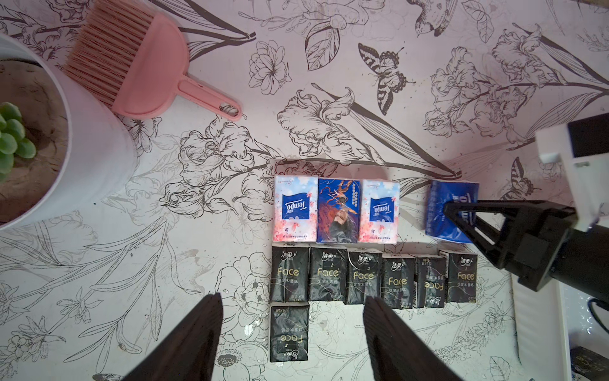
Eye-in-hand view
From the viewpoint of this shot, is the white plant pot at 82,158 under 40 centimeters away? Yes.
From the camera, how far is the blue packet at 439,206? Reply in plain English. I'd estimate 27.4 centimeters.
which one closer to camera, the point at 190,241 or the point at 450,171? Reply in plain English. The point at 190,241 is closer to the camera.
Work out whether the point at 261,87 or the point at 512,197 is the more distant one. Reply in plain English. I'd go with the point at 512,197.
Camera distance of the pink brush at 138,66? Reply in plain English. I'd estimate 24.8 centimeters.
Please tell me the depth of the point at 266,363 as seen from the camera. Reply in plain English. Its depth is about 27.5 centimeters.
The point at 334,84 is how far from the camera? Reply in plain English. Its depth is about 28.9 centimeters.
